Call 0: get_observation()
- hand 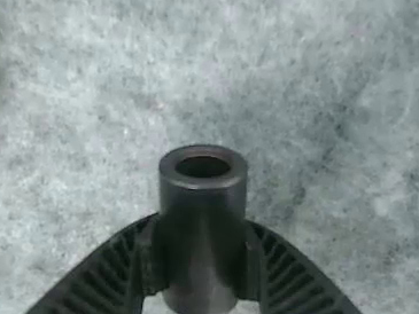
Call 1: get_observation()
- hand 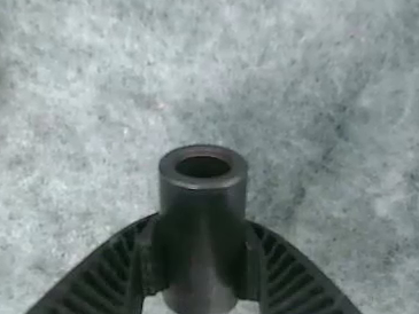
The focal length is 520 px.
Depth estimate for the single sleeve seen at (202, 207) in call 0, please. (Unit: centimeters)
11
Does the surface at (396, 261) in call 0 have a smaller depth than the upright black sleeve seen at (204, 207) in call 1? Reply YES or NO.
NO.
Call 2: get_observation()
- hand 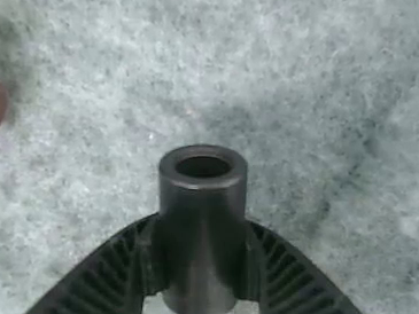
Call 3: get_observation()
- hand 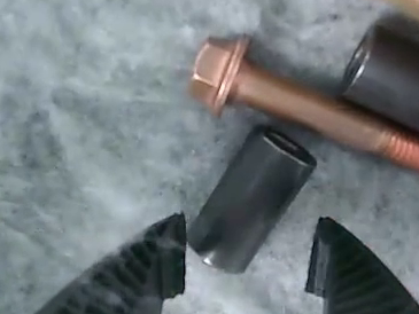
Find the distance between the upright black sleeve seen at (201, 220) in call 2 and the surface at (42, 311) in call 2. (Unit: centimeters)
3
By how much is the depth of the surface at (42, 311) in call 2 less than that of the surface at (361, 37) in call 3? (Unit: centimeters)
3
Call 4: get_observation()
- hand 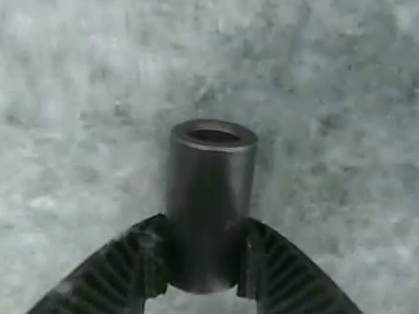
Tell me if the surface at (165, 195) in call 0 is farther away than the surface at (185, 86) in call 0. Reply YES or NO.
NO.
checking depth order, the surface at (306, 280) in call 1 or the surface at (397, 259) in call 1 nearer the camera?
surface at (306, 280) in call 1
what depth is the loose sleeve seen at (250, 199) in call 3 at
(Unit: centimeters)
12
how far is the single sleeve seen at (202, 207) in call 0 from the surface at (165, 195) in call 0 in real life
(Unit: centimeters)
1
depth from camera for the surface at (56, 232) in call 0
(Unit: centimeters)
14
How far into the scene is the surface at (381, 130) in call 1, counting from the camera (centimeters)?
13
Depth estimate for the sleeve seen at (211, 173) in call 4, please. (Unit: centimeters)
11
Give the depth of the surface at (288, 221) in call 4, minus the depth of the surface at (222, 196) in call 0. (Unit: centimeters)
2
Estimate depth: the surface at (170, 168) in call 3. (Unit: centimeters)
14
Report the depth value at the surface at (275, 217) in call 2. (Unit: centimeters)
13
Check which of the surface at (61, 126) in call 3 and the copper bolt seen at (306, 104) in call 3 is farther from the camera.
surface at (61, 126) in call 3
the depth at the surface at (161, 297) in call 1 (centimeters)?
14
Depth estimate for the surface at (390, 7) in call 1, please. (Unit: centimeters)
13
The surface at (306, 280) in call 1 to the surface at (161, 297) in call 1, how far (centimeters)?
5
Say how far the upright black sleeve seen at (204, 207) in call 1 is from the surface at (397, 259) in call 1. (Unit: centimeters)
6
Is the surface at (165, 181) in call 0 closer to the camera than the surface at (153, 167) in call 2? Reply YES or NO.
YES.
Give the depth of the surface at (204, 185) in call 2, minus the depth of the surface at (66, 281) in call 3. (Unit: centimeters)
-5
